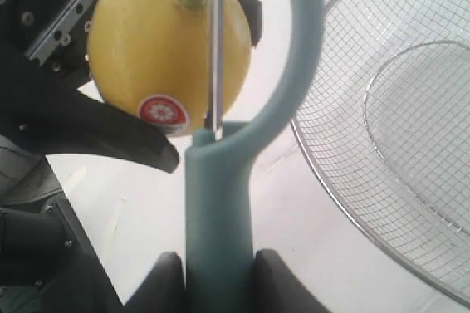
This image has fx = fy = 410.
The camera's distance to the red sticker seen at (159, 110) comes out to 0.129 metres.
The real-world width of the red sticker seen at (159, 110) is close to 0.016 metres.
